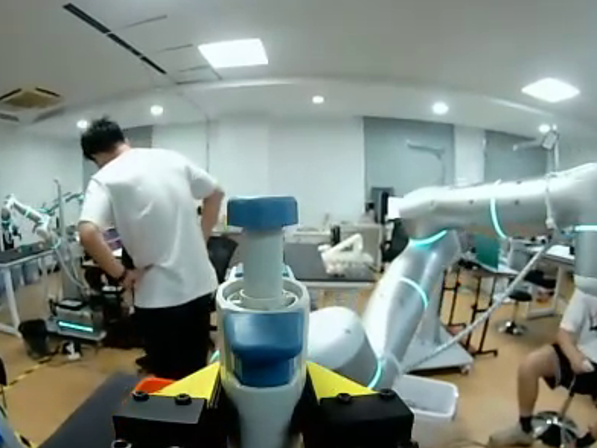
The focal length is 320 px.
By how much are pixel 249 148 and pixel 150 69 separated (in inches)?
93.23

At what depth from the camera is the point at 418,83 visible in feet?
11.709

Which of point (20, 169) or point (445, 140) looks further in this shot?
point (445, 140)

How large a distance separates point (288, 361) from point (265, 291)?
0.020 meters

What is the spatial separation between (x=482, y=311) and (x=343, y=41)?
2583 mm

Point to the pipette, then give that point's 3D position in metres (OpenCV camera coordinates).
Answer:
[261, 366], at (-0.009, 0.038, 0.080)

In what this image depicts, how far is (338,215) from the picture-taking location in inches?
213.30

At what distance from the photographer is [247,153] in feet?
16.905

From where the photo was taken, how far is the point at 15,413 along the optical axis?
3.713 feet

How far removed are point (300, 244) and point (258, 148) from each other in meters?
2.714

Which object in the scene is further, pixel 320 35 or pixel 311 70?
pixel 311 70

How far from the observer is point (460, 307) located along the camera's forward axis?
3407mm

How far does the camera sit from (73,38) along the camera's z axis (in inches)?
73.34

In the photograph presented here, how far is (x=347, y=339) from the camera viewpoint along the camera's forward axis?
14.83 inches

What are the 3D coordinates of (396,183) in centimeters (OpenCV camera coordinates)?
(170.9, -70.6, 541.7)

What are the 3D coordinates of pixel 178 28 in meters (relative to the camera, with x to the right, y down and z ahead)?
(-0.922, -1.633, 2.174)

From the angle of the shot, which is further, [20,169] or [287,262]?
[20,169]

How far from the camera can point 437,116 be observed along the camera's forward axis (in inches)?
193.81
